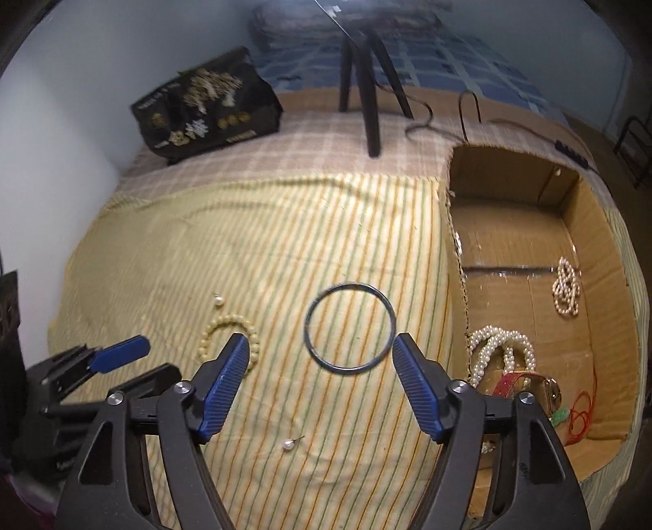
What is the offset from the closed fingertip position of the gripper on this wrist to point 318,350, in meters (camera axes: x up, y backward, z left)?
(-0.024, -0.054, 0.003)

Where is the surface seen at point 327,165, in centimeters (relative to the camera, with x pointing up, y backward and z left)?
(12.3, -27.3, -0.8)

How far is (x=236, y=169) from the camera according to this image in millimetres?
310

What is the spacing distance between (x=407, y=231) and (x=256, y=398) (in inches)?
7.46

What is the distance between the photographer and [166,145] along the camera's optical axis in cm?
33.3

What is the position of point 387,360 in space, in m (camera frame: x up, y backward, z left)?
(-0.065, -0.170, -0.048)

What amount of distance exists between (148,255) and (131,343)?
0.160m

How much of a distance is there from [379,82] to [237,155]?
338 millimetres

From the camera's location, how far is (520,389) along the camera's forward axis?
121mm

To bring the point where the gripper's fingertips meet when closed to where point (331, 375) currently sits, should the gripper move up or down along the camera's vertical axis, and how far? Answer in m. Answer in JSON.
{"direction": "down", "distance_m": 0.040}

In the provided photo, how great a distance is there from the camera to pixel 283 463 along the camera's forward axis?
0.148m

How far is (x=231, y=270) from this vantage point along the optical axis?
23.5 cm

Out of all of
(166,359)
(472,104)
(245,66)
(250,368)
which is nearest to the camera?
(250,368)

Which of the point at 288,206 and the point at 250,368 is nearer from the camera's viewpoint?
the point at 250,368

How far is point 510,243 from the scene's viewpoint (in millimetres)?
178

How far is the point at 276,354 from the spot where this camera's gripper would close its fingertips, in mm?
75

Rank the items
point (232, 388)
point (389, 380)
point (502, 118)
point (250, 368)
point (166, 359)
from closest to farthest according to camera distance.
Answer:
point (232, 388) → point (389, 380) → point (250, 368) → point (166, 359) → point (502, 118)

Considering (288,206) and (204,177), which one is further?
(204,177)

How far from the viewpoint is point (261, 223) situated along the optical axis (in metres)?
0.251

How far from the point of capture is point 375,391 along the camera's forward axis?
0.161 m

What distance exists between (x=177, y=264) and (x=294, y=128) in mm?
253

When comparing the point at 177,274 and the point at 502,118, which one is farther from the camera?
the point at 502,118

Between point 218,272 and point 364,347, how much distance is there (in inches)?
6.17

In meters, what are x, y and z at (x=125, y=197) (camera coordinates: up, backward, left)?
(0.140, -0.357, 0.372)

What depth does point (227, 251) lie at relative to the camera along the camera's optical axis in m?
0.247

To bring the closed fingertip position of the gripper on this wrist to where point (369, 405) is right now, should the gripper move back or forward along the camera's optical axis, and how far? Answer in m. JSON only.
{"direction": "forward", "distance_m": 0.028}

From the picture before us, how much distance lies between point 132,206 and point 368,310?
0.418m
